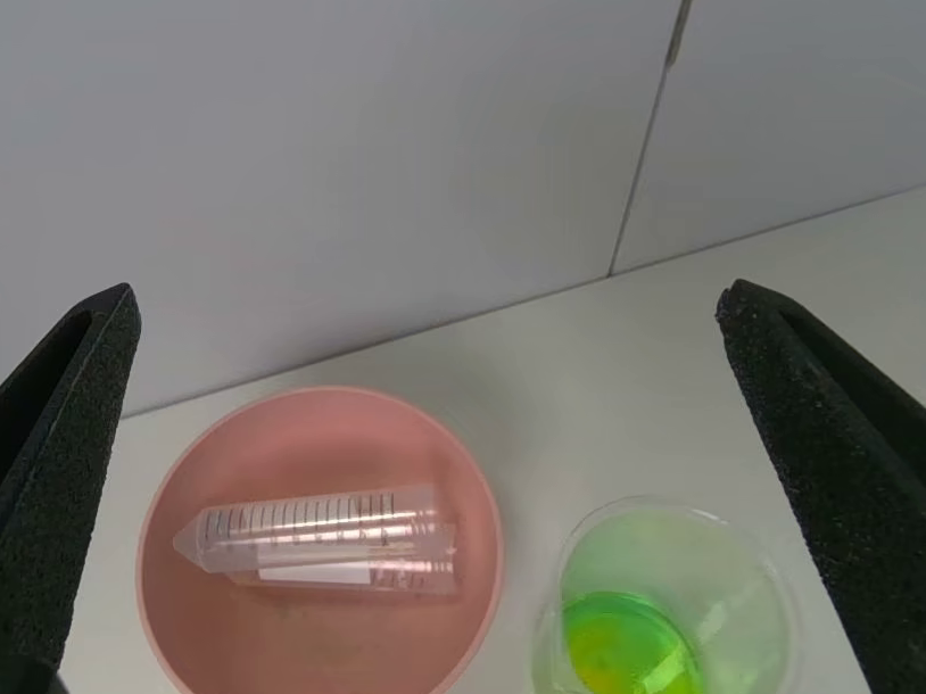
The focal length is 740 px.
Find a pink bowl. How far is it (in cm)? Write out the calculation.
Location: (320, 667)
Endpoints: (139, 554), (502, 554)
Size in the image = 502 − 139 = 363 px
Physical size ≈ 14.8 cm
Distance from the camera = focal length × physical size / size in the image = 740 × 14.8 / 363 = 30.2 cm
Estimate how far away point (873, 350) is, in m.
0.419
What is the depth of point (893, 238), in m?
0.467
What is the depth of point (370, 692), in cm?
31.2
